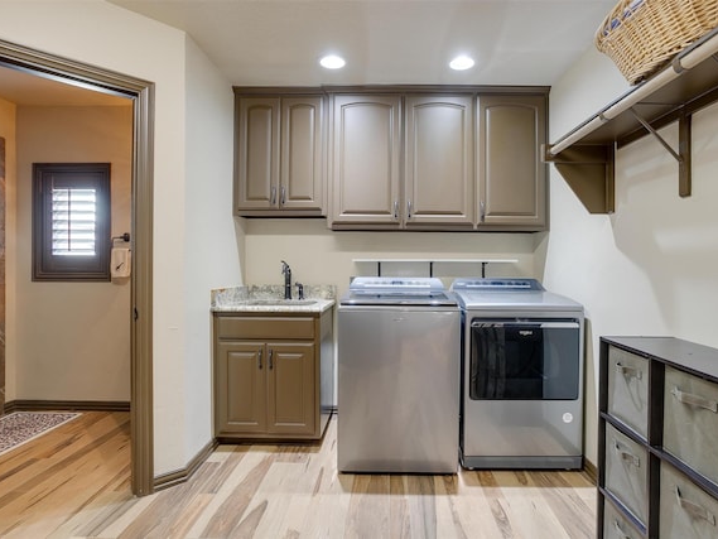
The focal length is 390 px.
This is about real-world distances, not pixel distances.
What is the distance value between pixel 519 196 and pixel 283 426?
221cm

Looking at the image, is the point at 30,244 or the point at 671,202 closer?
the point at 671,202

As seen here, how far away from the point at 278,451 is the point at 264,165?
6.29ft

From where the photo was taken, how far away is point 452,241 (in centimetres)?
301

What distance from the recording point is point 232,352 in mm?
2528

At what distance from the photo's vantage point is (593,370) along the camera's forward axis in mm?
2144

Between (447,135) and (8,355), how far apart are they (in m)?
3.75

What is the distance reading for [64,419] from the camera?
3.01m

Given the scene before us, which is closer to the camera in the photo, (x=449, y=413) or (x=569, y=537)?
(x=569, y=537)

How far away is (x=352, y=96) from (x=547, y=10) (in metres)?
1.30

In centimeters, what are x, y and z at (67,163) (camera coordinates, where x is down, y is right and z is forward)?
(-85, -232, 320)

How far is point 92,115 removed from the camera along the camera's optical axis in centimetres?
319

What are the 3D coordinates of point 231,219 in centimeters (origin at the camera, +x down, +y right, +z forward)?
(-36, -90, 281)

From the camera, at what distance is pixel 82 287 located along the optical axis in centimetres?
319

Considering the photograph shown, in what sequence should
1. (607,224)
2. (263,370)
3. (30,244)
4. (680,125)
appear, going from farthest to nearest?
(30,244) → (263,370) → (607,224) → (680,125)

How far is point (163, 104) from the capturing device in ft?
6.75

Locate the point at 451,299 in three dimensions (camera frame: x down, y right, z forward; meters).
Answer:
(0.18, 0.55, 2.32)

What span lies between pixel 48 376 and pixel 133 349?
1.83 meters

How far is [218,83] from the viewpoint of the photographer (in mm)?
2560

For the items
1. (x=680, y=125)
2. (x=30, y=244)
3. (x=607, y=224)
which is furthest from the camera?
(x=30, y=244)

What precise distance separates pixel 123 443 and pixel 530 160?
10.9ft

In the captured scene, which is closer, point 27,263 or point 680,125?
point 680,125

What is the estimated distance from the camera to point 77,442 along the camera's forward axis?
2624 mm
